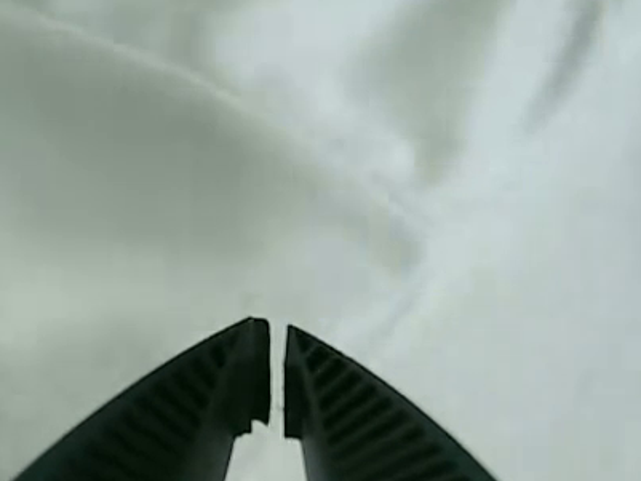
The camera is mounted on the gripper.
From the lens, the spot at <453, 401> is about 165mm away.
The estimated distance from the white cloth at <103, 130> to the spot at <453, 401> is 97mm.
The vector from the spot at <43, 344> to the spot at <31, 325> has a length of 5mm.
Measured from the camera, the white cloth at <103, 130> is 148mm away.
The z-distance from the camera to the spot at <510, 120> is 158mm.
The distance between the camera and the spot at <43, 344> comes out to 153mm.
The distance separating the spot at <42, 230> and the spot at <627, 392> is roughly 136mm.
